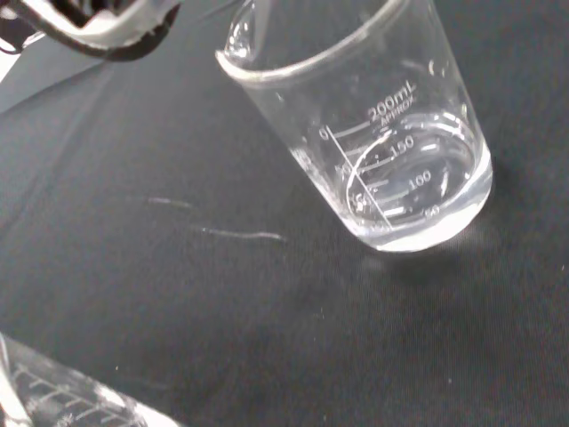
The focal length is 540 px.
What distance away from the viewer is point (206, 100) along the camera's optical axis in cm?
38.3

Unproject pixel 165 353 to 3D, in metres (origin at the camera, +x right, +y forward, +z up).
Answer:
(-0.056, 0.253, -0.065)

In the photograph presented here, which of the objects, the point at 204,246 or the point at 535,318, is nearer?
the point at 535,318

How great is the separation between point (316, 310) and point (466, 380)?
2.64 inches

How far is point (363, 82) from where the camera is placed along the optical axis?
0.17m

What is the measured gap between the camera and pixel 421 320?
0.647ft

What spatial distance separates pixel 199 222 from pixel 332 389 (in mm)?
134

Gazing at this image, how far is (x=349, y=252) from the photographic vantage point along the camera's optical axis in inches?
9.17

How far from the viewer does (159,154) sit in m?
0.37

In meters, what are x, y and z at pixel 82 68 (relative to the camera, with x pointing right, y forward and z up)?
(-0.209, 0.560, 0.149)

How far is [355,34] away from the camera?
0.510 ft

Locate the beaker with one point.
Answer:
(373, 133)

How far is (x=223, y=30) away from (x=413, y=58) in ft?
0.98

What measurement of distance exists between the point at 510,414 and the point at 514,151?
10.6cm

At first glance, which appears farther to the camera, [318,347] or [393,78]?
[318,347]

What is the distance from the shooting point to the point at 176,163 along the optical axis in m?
0.35

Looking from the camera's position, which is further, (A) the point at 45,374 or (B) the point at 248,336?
(B) the point at 248,336

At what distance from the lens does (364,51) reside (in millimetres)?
158
